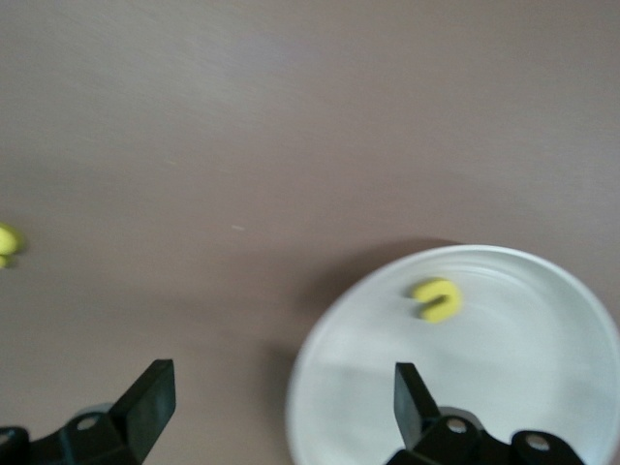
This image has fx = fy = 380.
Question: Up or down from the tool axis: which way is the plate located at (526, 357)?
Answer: Down.

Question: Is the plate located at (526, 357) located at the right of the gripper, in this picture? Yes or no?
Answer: Yes.

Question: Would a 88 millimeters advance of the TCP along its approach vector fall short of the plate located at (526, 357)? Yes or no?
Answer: No.

